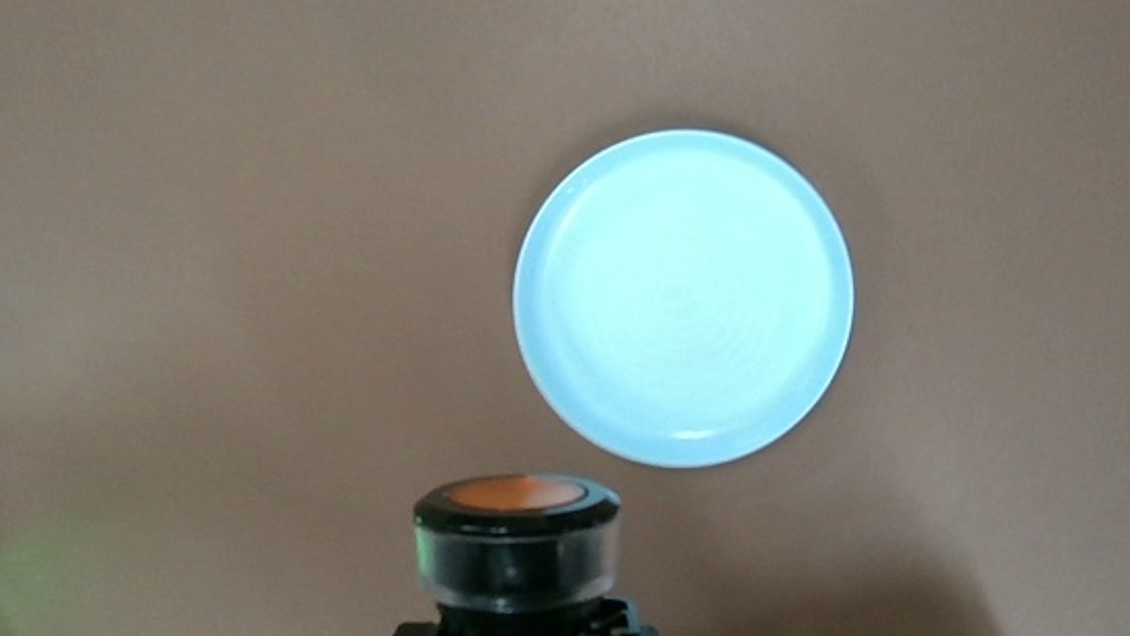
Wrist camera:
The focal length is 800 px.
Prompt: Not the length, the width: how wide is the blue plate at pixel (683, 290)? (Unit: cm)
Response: Close to 18.6 centimeters.

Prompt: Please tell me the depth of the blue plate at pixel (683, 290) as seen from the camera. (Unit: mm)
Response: Looks like 452 millimeters.

